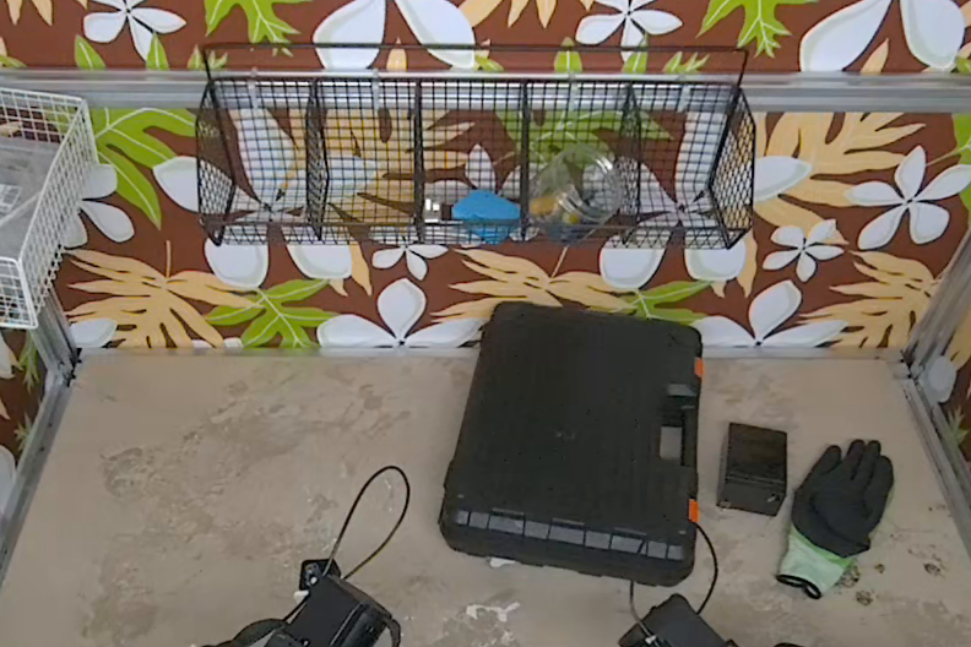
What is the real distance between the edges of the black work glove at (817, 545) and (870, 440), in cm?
16.8
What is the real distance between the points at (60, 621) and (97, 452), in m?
0.238
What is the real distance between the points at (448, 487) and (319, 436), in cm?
21.8
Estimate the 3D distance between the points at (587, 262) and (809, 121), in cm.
30.0
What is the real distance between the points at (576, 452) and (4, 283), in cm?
60.6
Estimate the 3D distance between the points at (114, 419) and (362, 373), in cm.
32.7
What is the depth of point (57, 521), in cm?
106.7
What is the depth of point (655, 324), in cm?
122.4
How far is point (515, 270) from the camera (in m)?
1.163
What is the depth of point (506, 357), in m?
1.158
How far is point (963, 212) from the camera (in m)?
1.088
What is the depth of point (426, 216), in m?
0.958
